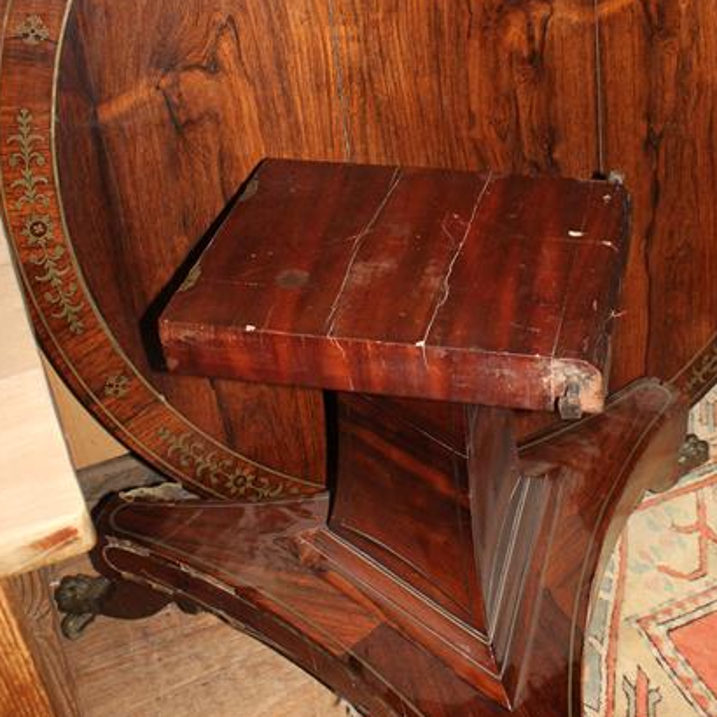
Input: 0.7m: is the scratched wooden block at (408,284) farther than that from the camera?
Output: yes
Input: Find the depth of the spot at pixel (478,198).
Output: around 1.91m
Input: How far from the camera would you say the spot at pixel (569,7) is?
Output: around 2.16m
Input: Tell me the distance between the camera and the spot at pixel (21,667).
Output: around 1.49m
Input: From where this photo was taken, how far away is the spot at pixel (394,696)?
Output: around 2.00m
